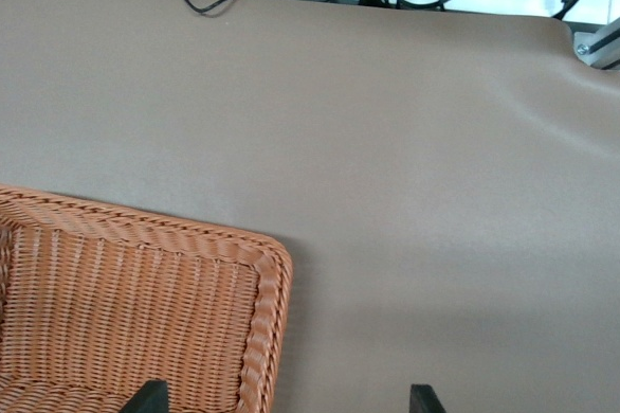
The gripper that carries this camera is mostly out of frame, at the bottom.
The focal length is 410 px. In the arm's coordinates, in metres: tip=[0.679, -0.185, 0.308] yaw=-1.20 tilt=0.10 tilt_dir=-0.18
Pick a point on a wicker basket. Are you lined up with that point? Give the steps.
Wicker basket: pixel (132, 310)
Spot straight below the gripper: (293, 304)
Gap right in the image ≈ -0.182 m
Gap up in the image ≈ -0.002 m
Image right, in the arm's axes = (cos(yaw), sin(yaw)) = (cos(-1.20), sin(-1.20)) = (0.362, -0.932)
Image up, in the arm's axes = (-sin(yaw), cos(yaw)) = (0.932, 0.362)
Move = gap right * image right + gap up * image up = -0.182 * (0.362, -0.932) + (-0.002) * (0.932, 0.362) = (-0.068, 0.169) m
Target = tip + move = (0.679, -0.185) + (-0.068, 0.169) = (0.611, -0.016) m
Length of the move = sqrt((-0.068)^2 + 0.169^2) = 0.182 m
Lined up (within 0.02 m)? 0.182 >= 0.02, so no
